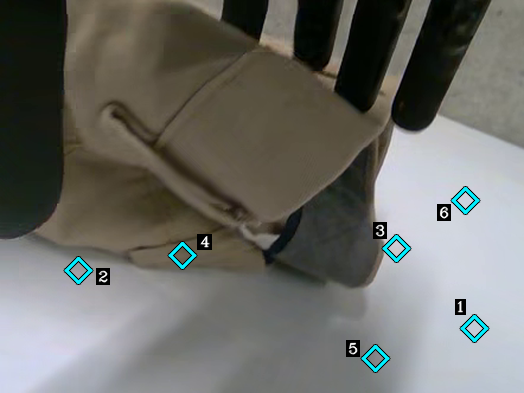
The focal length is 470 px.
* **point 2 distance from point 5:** 5.2 inches
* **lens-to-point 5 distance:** 7.9 inches
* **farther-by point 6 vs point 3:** 3.8 inches
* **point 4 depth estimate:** 8.1 inches
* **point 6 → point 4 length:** 10.5 inches
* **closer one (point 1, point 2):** point 2
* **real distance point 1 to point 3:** 2.5 inches
